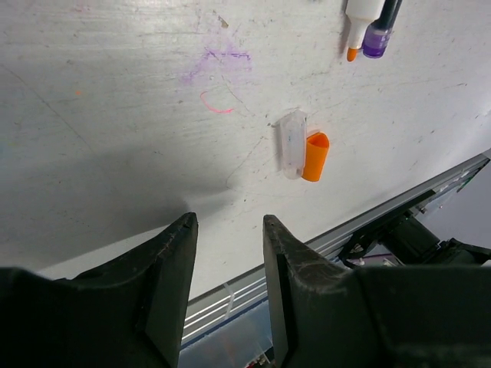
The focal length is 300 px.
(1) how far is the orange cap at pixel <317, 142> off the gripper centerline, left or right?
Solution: Looks like 49 mm to the right.
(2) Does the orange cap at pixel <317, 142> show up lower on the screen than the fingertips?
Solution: No.
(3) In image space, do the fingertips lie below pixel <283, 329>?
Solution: No.
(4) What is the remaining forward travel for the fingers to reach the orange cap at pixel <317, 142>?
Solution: About 44 mm, forward only.
